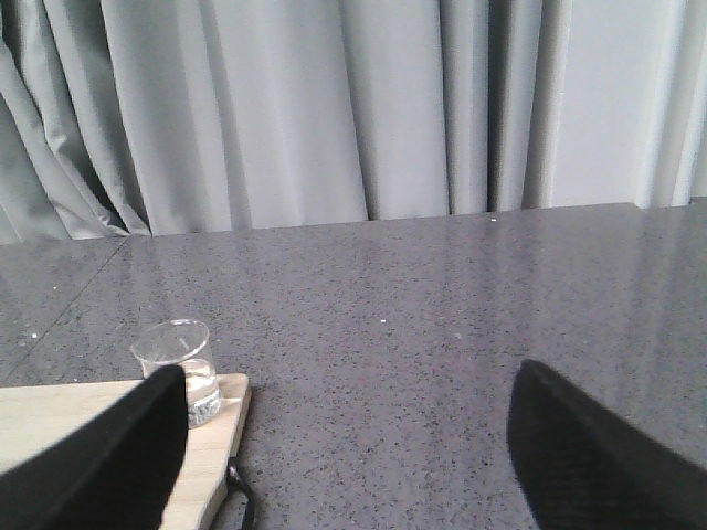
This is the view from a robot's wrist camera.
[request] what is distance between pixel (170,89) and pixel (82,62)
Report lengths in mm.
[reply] Straight line: 97 mm.
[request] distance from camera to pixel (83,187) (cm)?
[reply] Depth: 68.1 cm.
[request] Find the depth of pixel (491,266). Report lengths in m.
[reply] About 0.590 m.
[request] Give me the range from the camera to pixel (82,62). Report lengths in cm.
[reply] Maybe 61.7 cm.
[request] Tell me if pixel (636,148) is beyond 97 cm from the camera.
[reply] No.
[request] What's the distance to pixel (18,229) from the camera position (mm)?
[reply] The camera is 718 mm from pixel (18,229).
